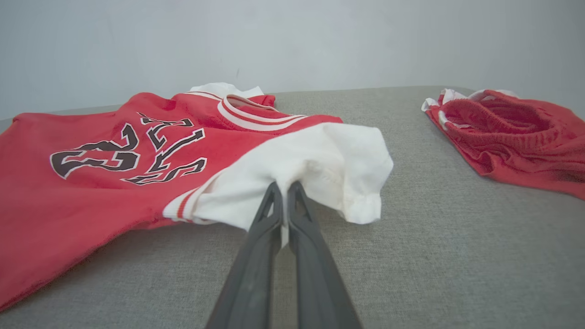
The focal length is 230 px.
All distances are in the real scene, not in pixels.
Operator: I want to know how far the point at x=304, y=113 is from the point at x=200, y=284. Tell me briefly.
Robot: Roughly 10 inches in a straight line.
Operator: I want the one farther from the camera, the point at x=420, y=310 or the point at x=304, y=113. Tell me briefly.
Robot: Farther: the point at x=304, y=113
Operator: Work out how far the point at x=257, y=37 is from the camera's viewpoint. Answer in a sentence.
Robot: That's 19 inches.
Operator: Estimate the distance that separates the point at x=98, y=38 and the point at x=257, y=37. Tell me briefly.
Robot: Somewhere around 15 inches.
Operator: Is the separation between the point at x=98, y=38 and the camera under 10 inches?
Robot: nope
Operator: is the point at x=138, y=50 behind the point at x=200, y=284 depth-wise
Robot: yep
